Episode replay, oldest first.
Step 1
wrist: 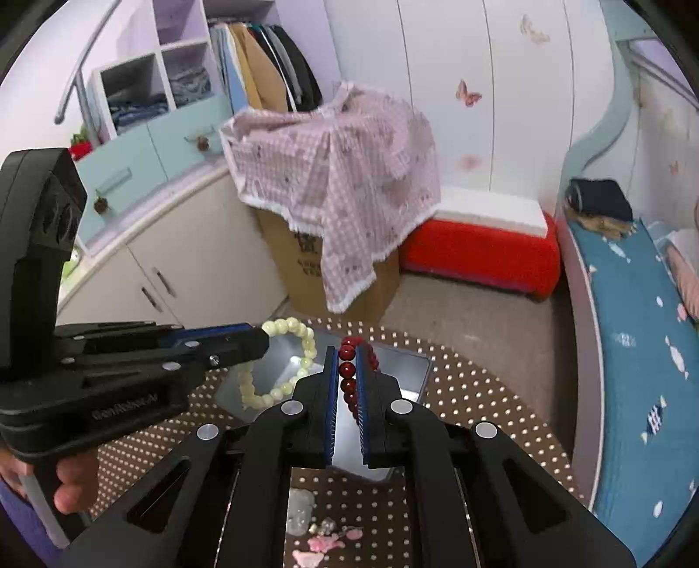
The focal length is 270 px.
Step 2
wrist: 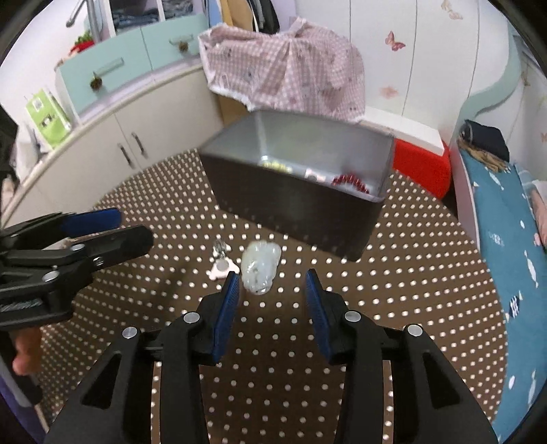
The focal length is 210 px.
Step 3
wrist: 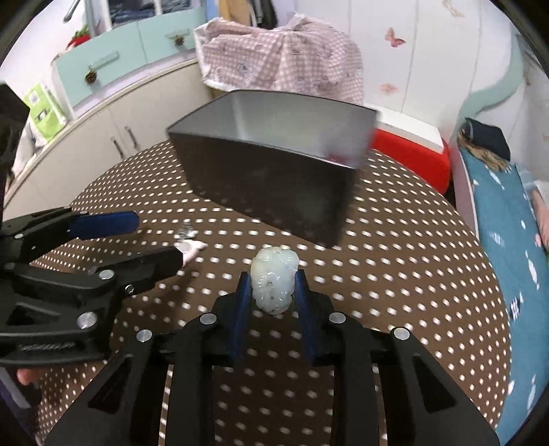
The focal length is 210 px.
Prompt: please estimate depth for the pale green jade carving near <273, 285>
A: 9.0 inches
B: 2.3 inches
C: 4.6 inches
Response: C

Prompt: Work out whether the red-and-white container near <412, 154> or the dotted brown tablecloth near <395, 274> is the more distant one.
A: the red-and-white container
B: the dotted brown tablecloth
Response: A

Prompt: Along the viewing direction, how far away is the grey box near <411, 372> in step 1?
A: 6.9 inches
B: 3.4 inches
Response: A

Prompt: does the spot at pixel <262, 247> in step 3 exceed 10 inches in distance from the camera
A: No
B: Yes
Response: A

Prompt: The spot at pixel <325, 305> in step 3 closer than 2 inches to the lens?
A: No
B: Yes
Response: A

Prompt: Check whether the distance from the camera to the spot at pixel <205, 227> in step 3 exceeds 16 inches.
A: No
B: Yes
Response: A

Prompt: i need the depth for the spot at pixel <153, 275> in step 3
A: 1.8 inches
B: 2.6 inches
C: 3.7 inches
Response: C

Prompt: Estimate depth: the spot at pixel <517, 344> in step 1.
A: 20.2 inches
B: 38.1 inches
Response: B

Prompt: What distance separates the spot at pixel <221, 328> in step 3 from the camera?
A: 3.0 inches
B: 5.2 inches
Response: A

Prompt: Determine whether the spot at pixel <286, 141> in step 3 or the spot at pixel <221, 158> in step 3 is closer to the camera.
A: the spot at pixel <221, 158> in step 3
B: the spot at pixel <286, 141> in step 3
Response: A

